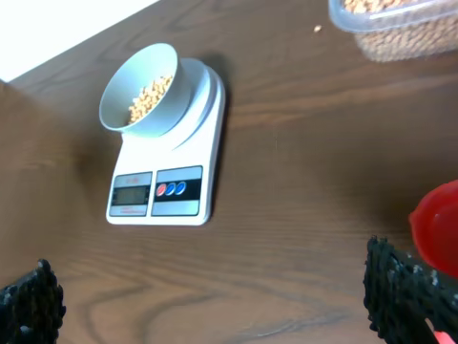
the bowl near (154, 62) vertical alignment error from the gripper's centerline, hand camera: Up: 1.3 inches.
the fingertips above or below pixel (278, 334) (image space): Above.
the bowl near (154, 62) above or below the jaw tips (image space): Above.
